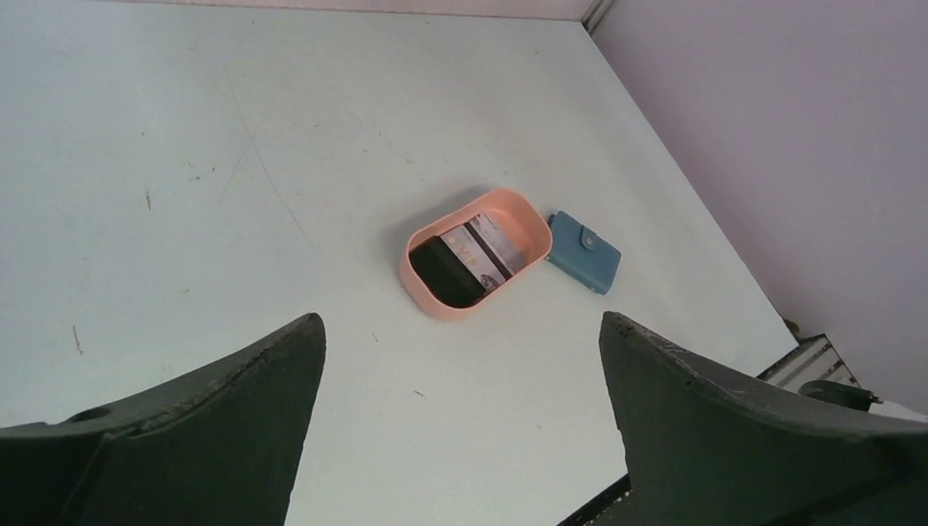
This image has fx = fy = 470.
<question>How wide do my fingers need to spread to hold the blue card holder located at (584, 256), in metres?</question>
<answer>0.096</answer>
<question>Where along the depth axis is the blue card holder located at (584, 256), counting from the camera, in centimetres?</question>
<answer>60.2</answer>
